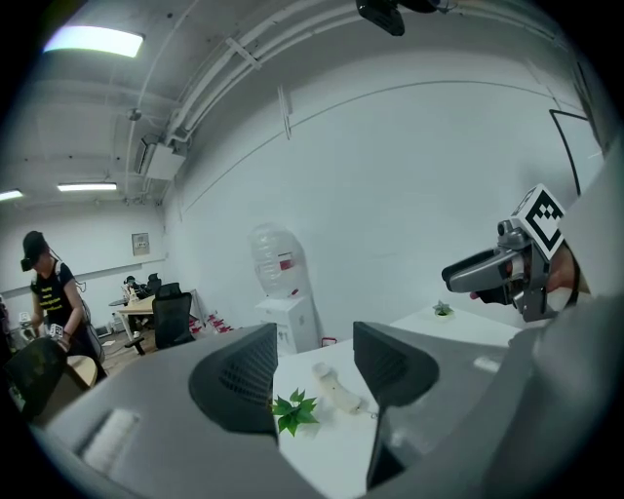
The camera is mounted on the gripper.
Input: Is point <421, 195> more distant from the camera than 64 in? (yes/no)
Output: No
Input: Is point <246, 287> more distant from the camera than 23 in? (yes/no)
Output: Yes
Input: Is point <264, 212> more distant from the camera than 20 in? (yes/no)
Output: Yes
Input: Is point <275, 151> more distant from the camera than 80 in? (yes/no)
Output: No
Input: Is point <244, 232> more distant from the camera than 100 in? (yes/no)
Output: No
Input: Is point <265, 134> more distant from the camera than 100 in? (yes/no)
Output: No
